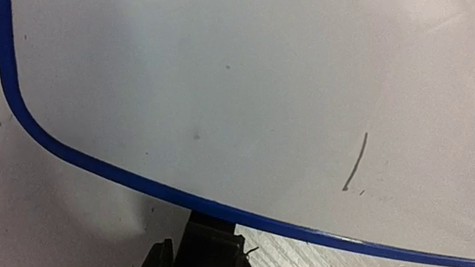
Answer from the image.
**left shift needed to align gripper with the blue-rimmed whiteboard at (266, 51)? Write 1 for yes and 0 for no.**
0

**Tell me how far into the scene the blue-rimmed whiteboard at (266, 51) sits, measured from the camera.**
126 mm

